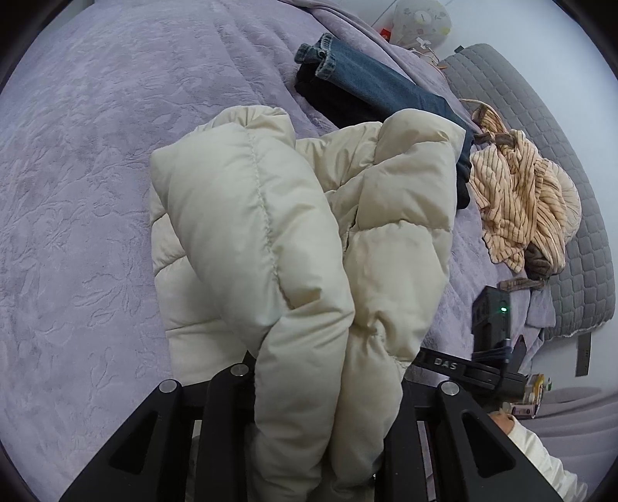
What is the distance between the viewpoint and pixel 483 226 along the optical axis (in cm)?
54.4

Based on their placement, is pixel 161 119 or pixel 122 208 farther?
pixel 161 119

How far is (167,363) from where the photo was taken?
0.176 metres

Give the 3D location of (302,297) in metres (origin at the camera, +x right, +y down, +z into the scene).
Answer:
(-0.002, 0.009, 0.064)

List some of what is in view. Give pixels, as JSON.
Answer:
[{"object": "striped shirt", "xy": [518, 201]}]

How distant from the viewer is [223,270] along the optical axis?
64mm

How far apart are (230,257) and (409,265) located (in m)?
0.055

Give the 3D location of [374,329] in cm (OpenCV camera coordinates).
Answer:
(1.8, 1.9, 6.5)

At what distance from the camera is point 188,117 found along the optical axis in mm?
243

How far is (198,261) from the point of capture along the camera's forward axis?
0.225 feet

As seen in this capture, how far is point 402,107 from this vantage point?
37.6 centimetres

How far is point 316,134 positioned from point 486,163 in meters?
0.617

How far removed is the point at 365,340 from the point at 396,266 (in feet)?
0.084

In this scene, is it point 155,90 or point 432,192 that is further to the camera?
point 155,90

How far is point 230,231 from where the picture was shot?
6.4 centimetres

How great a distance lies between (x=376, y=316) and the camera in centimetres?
6.6

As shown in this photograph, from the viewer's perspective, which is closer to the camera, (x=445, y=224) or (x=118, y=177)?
(x=445, y=224)

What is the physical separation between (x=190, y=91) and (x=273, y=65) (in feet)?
0.652
